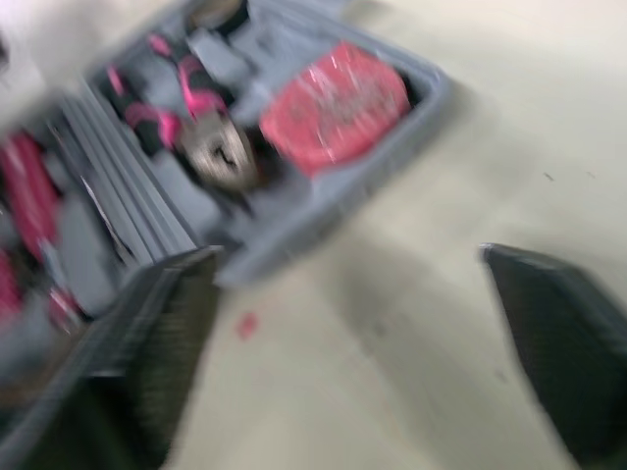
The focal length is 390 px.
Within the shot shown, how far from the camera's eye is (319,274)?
0.465 ft

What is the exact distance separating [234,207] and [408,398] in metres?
0.09

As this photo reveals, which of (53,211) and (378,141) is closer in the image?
(378,141)

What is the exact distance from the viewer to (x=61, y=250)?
17.7cm

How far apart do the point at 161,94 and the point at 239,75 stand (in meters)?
0.05

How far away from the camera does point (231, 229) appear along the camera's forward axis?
0.492 ft

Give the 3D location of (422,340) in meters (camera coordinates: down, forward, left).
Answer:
(0.033, 0.119, -0.034)

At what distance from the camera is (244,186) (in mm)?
152

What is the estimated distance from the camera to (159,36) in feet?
0.78

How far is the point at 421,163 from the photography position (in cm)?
14.8

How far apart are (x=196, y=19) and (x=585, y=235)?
23.6 centimetres

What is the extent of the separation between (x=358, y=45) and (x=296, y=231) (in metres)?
0.09

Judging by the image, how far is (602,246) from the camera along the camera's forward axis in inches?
4.42

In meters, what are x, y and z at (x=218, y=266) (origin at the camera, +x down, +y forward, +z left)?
(0.008, 0.100, 0.025)

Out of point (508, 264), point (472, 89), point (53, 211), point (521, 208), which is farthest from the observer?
point (53, 211)

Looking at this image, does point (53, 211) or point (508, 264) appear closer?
point (508, 264)

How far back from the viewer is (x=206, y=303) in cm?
8.7

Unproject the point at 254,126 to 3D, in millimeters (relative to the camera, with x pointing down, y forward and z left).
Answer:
(-48, 170, 26)

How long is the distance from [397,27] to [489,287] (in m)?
0.14

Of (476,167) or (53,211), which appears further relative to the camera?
(53,211)

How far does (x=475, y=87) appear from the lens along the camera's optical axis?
0.507 ft

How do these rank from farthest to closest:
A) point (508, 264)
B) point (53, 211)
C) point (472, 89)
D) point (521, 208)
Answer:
1. point (53, 211)
2. point (472, 89)
3. point (521, 208)
4. point (508, 264)

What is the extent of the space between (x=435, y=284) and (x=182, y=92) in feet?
0.53
